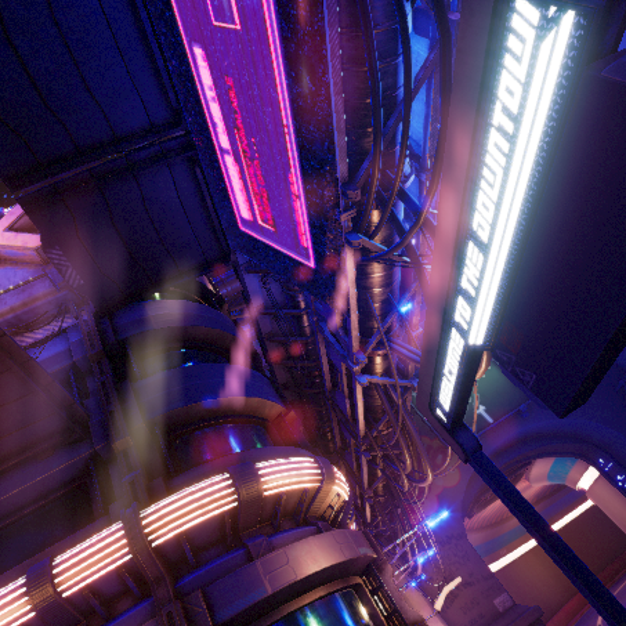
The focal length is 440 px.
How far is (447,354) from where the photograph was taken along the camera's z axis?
4959 millimetres

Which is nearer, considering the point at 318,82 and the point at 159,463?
the point at 318,82

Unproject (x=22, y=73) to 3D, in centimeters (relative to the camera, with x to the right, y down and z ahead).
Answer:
(-563, -462, 842)

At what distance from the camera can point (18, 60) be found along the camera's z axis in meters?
8.27

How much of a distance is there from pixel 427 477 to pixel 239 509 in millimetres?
7103

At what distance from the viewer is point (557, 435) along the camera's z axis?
1329 inches

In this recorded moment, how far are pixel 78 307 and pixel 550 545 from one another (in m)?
13.0

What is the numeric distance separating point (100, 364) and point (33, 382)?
101 inches

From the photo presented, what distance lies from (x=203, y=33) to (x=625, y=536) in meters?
81.0

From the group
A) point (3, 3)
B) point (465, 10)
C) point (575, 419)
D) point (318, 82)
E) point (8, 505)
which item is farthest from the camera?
point (575, 419)

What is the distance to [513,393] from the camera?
32959 millimetres

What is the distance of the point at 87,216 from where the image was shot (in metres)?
10.7

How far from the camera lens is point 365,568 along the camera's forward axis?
10.4 metres

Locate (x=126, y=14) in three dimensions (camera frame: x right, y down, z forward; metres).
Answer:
(-3.67, -5.84, 8.59)

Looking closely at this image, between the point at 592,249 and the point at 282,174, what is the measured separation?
670cm

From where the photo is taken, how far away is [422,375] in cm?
569

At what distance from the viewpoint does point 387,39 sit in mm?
6618

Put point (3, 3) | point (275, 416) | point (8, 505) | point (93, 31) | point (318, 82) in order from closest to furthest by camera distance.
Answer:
point (318, 82) → point (3, 3) → point (93, 31) → point (8, 505) → point (275, 416)

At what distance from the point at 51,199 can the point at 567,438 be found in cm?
3633

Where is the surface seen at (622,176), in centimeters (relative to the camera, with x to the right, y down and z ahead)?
(159, -70, 233)

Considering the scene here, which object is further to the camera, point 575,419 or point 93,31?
point 575,419

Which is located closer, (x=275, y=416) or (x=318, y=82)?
(x=318, y=82)

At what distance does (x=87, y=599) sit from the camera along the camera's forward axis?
25.6 feet
